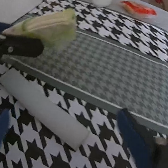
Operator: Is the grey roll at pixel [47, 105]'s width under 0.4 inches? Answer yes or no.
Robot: no
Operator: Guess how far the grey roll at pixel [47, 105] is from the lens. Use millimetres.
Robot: 141 millimetres or so.
